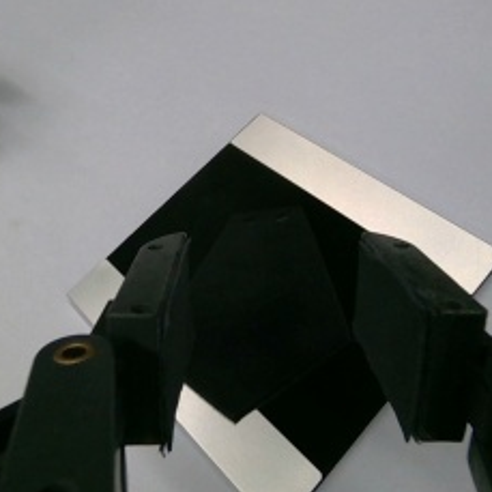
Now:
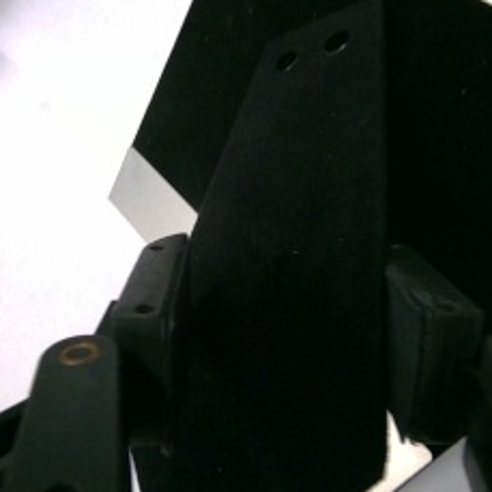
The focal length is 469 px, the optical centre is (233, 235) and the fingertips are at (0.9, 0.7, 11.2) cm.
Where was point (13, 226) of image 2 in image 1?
out of view
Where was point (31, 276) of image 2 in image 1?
out of view
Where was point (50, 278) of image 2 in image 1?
out of view
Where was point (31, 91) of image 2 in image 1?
[6, 212]
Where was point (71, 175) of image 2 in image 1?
[32, 277]
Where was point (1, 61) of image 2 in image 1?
out of view
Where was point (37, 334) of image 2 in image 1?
out of view
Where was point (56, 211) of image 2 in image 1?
[8, 306]
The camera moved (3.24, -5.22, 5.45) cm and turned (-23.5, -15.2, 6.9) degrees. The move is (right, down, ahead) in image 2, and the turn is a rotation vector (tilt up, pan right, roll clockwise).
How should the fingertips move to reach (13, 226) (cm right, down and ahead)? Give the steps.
Same point in image 1: out of view, so can't triangulate
Depth by eye ≈ 24.5 cm
Right of the camera = (x - centre x) × depth / focal length = (13 - 233) × 24.5 / 469 = -11.5 cm
Down from the camera = (y - centre y) × depth / focal length = (226 - 235) × 24.5 / 469 = -0.5 cm
From the fingertips = (right, down, depth) - fingertips = (-11.5, -0.5, 24.5) - (0.9, 0.7, 11.2) = (-12.4, -1.2, 13.3) cm
Between the fingers? no
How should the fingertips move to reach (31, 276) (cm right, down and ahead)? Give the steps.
Same point in image 1: out of view, so can't triangulate
Depth by eye ≈ 23.6 cm
Right of the camera = (x - centre x) × depth / focal length = (31 - 233) × 23.6 / 469 = -10.2 cm
Down from the camera = (y - centre y) × depth / focal length = (276 - 235) × 23.6 / 469 = 2.1 cm
From the fingertips = (right, down, depth) - fingertips = (-10.2, 2.1, 23.6) - (0.9, 0.7, 11.2) = (-11.1, 1.4, 12.4) cm
Between the fingers? no
